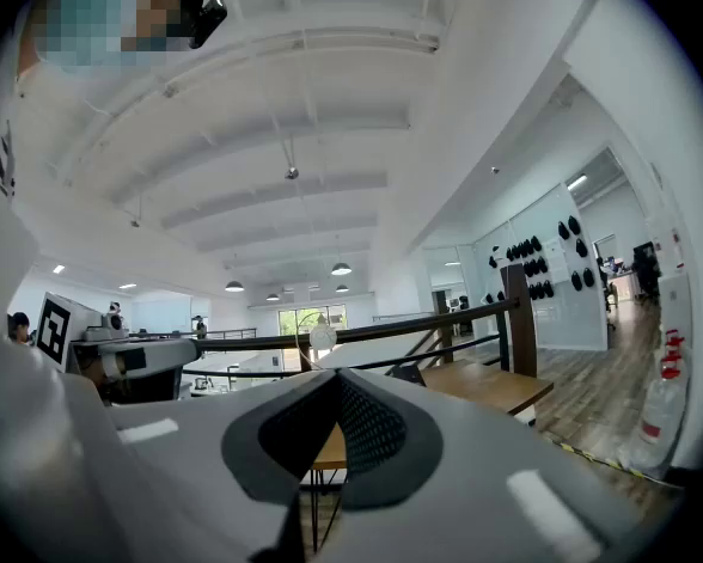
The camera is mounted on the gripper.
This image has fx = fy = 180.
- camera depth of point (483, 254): 381.5 cm
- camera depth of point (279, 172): 316.9 cm
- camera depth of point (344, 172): 341.6 cm
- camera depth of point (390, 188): 376.1 cm
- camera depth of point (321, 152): 273.7 cm
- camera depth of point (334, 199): 411.7 cm
